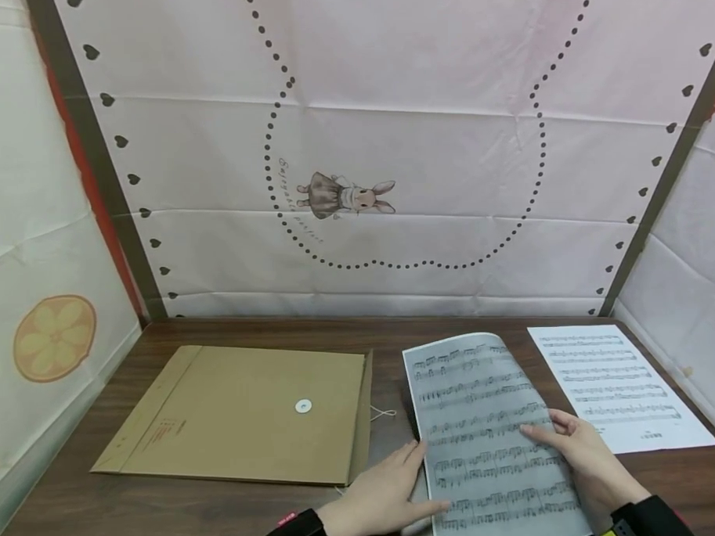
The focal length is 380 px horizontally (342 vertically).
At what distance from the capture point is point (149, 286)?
791 mm

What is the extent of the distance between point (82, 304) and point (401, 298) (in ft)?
1.773

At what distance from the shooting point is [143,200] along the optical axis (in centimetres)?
69.2

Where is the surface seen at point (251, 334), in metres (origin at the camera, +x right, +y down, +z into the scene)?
(-0.201, 0.143, 0.775)

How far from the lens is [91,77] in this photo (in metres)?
0.583

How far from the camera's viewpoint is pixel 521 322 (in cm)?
78.8

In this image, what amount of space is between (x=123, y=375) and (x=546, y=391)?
729mm

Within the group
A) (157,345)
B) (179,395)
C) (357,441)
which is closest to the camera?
(357,441)

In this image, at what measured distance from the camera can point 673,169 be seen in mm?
619

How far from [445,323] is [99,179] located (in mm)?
676

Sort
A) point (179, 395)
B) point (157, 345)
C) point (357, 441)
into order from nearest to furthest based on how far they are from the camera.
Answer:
point (357, 441) → point (179, 395) → point (157, 345)

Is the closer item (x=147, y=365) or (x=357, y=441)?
(x=357, y=441)

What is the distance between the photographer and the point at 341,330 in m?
0.783

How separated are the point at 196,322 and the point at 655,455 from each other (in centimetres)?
84.8

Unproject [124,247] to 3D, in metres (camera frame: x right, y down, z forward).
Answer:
(-0.406, -0.041, 0.734)

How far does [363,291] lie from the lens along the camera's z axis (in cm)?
81.0

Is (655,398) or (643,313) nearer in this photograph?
(655,398)

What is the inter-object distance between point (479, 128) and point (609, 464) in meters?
0.557

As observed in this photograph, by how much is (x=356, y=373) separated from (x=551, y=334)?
41.4 cm

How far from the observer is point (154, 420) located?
2.037 ft

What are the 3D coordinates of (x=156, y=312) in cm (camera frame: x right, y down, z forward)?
(-39.9, 10.0, 82.9)

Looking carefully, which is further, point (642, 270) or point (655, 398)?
point (642, 270)

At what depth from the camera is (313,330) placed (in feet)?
2.575
